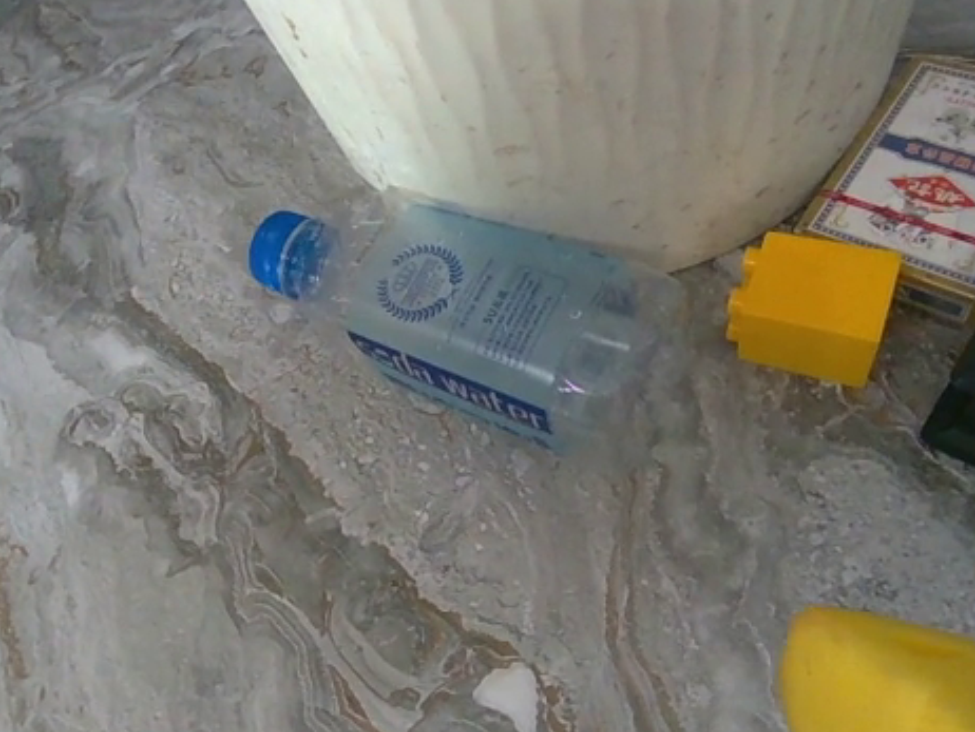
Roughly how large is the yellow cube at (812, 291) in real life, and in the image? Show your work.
True span ≈ 4.3 cm
Endpoints: (792, 371), (826, 238)
Span in the image = √((826 − 792)² + (371 − 238)²) = 137 px
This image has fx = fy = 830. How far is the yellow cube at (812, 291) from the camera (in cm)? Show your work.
Distance from the camera = focal length × true span / span in the image = 830 × 4.3 / 137 = 26.1 cm
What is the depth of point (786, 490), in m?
0.25
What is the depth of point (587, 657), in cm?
24.7
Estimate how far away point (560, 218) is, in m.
0.27
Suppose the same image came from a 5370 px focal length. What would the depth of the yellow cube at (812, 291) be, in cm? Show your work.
Distance from the camera = focal length × true span / span in the image = 5370 × 4.3 / 137 = 168.5 cm
